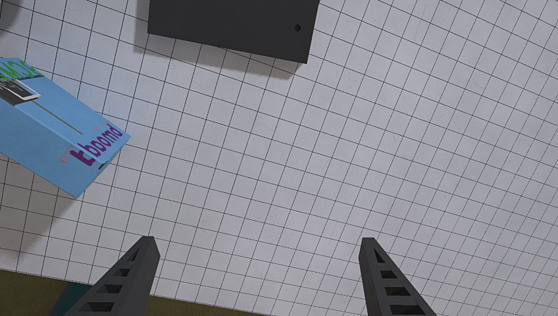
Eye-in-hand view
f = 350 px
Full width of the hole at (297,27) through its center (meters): 0.004 m
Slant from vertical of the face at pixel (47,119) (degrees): 0°
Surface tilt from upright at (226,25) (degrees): 90°
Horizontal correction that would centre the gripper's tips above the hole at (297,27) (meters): 0.090 m
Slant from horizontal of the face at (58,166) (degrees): 0°
